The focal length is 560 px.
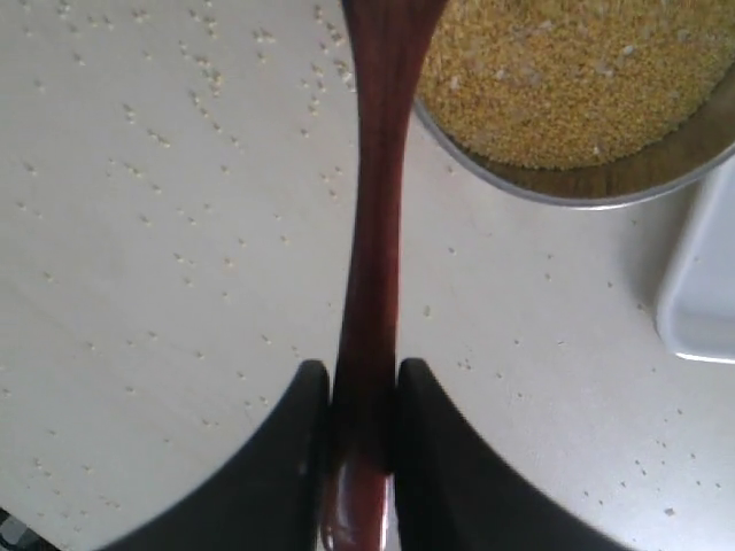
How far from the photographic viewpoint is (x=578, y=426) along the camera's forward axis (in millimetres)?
298

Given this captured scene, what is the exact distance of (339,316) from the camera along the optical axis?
252 mm

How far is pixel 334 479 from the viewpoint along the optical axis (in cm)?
10.3

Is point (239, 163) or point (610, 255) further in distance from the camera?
point (610, 255)

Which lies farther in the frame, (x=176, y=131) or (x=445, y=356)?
(x=445, y=356)

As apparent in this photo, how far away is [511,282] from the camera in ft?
0.85

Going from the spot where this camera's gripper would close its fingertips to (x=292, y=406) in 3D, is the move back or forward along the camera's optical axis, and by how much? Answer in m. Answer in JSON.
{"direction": "back", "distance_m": 0.025}

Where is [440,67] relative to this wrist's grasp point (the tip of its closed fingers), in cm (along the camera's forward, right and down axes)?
(4.5, 2.2, -8.6)

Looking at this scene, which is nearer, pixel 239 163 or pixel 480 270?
pixel 239 163

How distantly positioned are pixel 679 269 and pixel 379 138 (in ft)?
0.69

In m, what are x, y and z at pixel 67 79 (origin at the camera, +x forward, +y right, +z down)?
(0.199, -0.104, -0.060)

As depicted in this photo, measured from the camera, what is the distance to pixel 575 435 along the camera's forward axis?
11.82 inches

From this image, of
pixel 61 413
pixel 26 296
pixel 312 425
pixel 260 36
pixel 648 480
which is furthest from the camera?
pixel 648 480

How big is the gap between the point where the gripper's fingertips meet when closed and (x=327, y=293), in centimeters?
12.8

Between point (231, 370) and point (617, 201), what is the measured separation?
0.17m

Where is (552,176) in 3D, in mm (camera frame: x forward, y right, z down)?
(188, 62, -25)

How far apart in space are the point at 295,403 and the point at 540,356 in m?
0.21

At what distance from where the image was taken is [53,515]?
26.8 centimetres

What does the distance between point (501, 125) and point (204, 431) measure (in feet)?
0.62

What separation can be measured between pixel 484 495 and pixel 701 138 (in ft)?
0.53

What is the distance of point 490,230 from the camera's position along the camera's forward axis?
0.25 m

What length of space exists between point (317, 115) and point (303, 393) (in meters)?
0.14

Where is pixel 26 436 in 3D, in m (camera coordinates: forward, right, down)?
(0.251, -0.148, 0.081)

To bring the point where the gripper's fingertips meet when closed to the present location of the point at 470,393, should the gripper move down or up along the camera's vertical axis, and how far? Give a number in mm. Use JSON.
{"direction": "down", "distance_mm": 38}

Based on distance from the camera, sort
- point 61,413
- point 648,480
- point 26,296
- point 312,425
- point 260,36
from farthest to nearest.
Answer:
point 648,480 > point 61,413 > point 26,296 > point 260,36 > point 312,425

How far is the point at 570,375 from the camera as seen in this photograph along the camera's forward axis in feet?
0.93

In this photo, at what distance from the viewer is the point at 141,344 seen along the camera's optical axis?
0.24 metres
